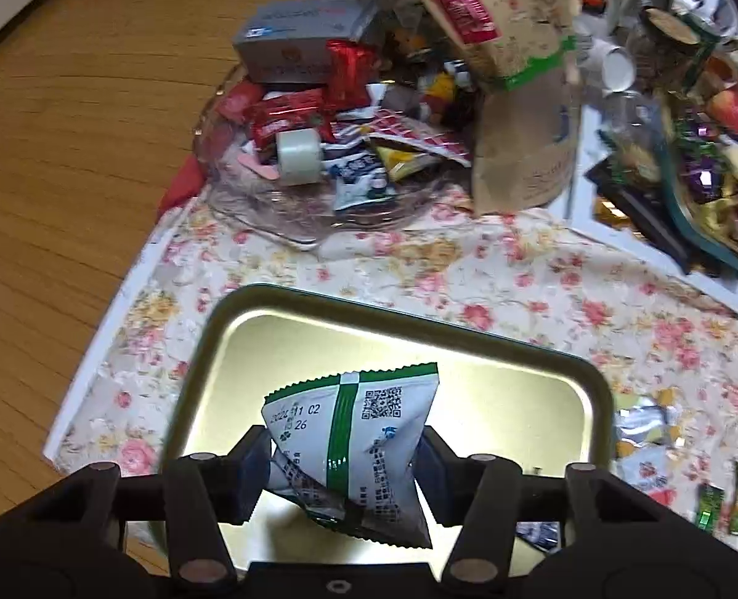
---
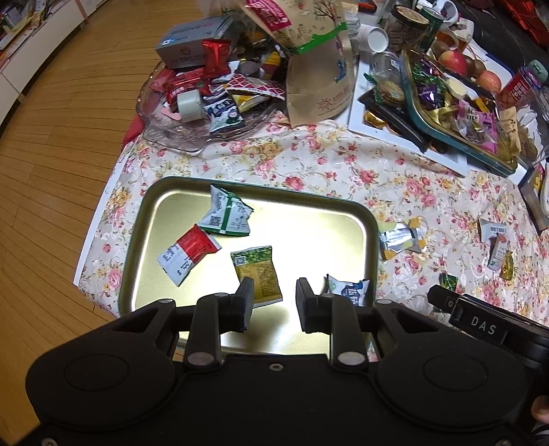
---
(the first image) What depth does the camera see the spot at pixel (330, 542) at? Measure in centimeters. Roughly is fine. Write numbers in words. Twenty-eight centimetres
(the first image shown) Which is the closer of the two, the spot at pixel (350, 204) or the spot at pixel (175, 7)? The spot at pixel (350, 204)
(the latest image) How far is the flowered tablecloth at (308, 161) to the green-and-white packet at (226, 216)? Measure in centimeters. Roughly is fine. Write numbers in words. Fourteen centimetres
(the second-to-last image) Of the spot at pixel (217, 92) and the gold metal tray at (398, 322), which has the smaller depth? The gold metal tray at (398, 322)
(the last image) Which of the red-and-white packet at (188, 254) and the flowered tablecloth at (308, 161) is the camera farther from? The flowered tablecloth
